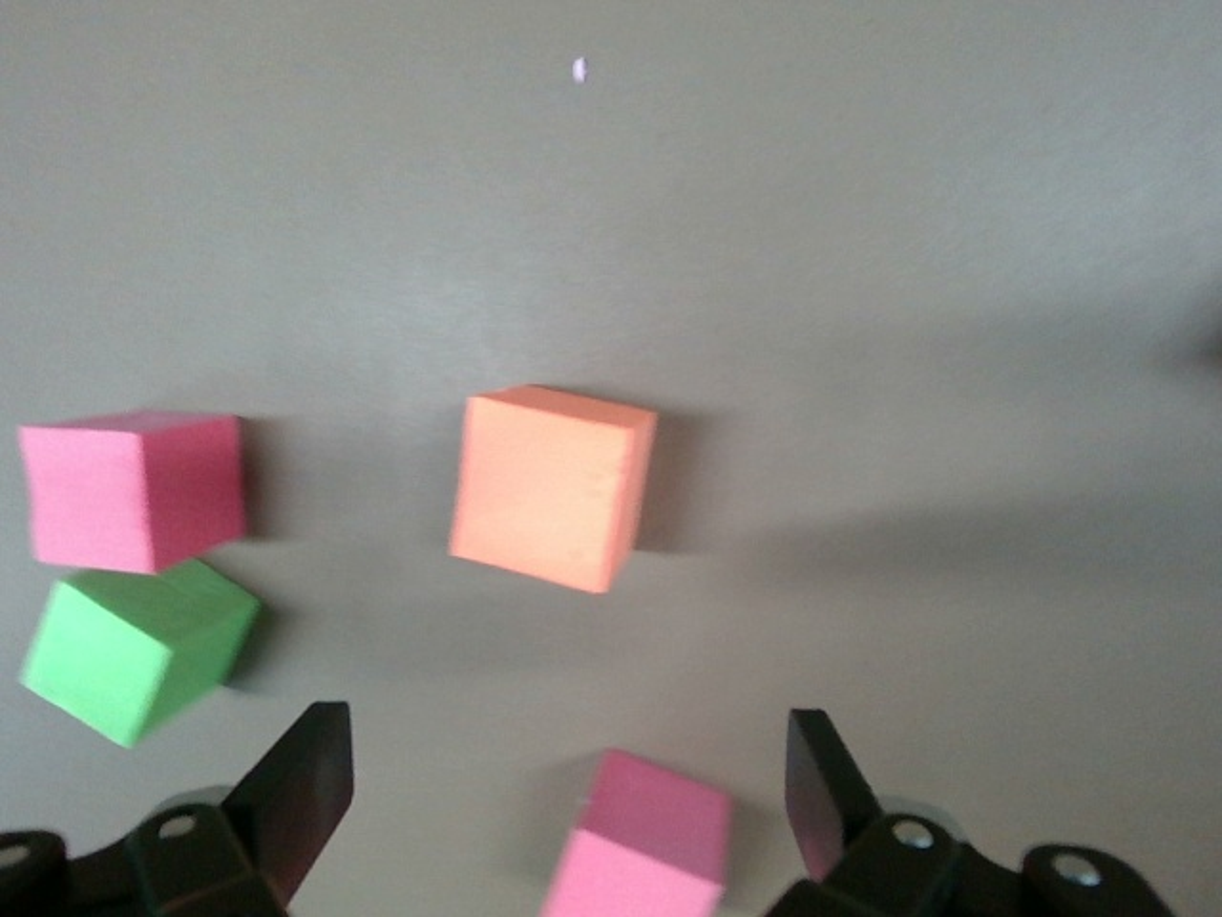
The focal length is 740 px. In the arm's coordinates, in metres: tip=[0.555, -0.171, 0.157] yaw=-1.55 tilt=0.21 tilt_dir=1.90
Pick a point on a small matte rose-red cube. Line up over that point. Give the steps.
Small matte rose-red cube: pixel (134, 491)
Where the gripper would land: (667, 552)
Error right in the picture ≈ -0.214 m
Error up in the picture ≈ 0.034 m
Picture right, in the arm's axes = (cos(yaw), sin(yaw)) = (cos(-1.55), sin(-1.55)) = (0.021, -1.000)
Picture up, in the arm's axes = (-sin(yaw), cos(yaw)) = (1.000, 0.021)
Move = error right · picture right + error up · picture up = -0.214 · (0.021, -1.000) + 0.034 · (1.000, 0.021) = (0.030, 0.215) m
Target = tip + move = (0.555, -0.171) + (0.030, 0.215) = (0.585, 0.044) m
Distance to move = √(0.030² + 0.215²) = 0.217 m
Lined up before moving (within 0.02 m)? 0.217 ≥ 0.02, so no
